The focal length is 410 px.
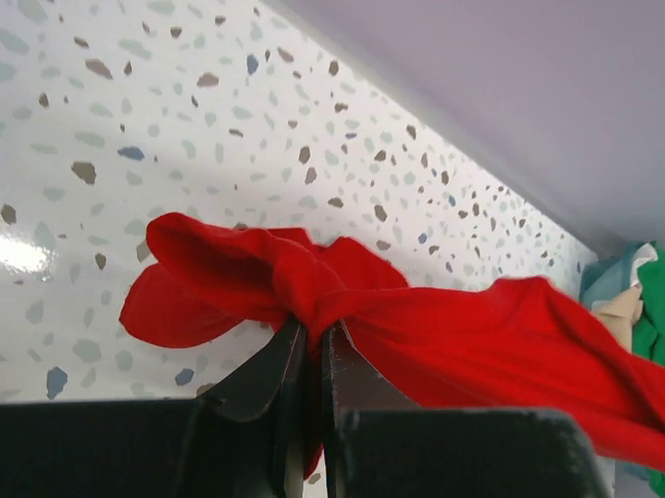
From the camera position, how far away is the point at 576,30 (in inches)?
15.78

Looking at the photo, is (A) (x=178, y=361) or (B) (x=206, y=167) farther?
(B) (x=206, y=167)

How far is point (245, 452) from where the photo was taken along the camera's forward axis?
1.85 inches

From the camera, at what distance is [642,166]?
554mm

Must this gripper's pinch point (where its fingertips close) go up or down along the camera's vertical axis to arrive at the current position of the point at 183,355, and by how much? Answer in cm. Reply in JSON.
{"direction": "down", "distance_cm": 6.2}

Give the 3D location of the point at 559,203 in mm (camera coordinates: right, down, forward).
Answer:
(375, -83, 684)

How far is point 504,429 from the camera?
0.106 feet

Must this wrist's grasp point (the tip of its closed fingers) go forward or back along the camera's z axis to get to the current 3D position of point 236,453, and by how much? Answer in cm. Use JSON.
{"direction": "back", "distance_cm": 10.5}

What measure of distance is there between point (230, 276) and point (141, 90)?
272 mm

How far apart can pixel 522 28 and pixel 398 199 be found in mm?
219

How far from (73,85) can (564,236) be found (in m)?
0.722

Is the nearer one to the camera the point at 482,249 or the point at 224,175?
the point at 224,175

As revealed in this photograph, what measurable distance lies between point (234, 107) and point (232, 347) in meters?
0.227

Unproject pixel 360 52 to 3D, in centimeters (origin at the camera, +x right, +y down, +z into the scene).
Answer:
(2.5, -24.4, 49.0)

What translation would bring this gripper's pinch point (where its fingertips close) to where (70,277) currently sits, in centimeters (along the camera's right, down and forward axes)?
(-19.3, -0.6, 15.1)

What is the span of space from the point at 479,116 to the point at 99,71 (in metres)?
0.448

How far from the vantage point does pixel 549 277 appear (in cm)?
65.6

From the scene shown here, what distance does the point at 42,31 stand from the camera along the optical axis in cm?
31.0

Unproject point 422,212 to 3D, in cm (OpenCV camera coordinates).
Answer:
(10.5, -5.1, 51.3)

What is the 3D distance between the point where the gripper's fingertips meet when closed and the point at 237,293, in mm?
32

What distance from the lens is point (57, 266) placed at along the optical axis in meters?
0.296

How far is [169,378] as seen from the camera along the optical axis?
1.076 ft

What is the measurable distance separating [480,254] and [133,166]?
443mm

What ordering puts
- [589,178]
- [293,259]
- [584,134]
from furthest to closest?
[589,178] → [584,134] → [293,259]

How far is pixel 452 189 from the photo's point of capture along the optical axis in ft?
1.809

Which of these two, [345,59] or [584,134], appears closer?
[345,59]

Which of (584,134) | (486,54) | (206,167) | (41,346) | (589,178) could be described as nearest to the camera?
(41,346)
